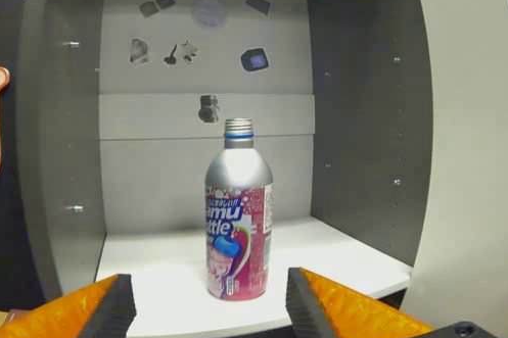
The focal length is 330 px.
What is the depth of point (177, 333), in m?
0.226
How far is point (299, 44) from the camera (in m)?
0.545
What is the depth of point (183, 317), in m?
0.254
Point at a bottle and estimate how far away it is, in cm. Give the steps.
Pixel: (238, 175)
Endpoints: (205, 209), (271, 209)
Apparent size = 271 - 205 = 66 px
True size: about 5.9 cm
Depth = focal length * true size / apparent size = 330 * 5.9 / 66 = 29.5 cm
